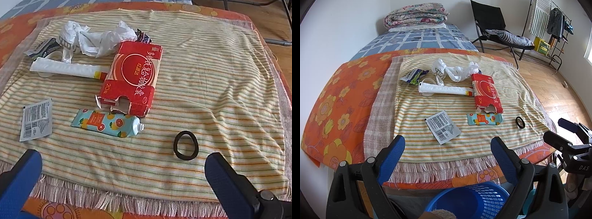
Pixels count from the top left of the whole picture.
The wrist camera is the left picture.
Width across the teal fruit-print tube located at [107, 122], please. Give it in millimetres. Approximately 33 millimetres
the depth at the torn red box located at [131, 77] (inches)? Approximately 12.5 inches
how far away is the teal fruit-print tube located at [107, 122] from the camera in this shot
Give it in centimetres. Approximately 28.4 centimetres
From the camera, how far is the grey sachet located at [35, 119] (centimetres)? Approximately 31.0 centimetres
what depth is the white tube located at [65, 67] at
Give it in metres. Approximately 0.359 metres
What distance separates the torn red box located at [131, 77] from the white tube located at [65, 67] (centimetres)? Approximately 13.1 centimetres
